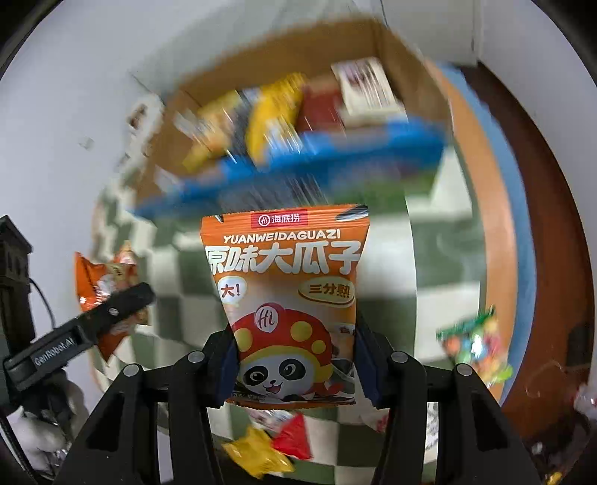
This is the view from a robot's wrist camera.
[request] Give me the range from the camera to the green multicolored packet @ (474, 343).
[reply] The green multicolored packet @ (474, 343) sits about 17.0 centimeters away.
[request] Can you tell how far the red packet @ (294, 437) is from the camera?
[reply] 21.7 centimeters, roughly.
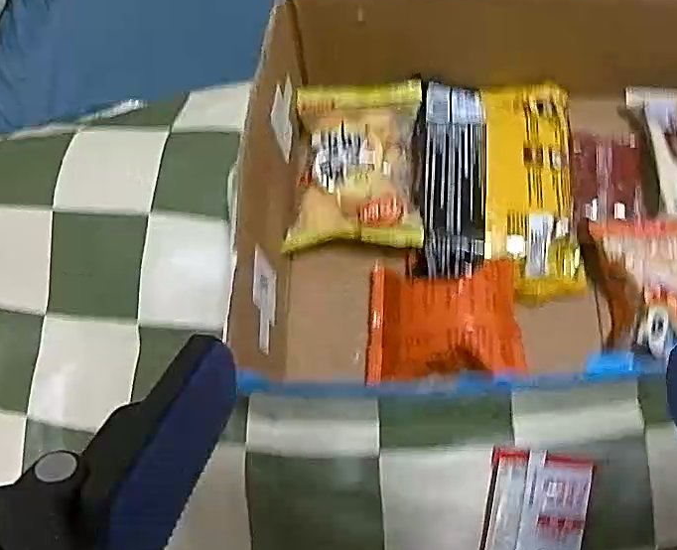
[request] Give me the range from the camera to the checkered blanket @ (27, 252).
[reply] The checkered blanket @ (27, 252) sits about 41.0 centimeters away.
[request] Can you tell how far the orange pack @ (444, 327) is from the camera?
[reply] 33.3 centimeters, roughly.
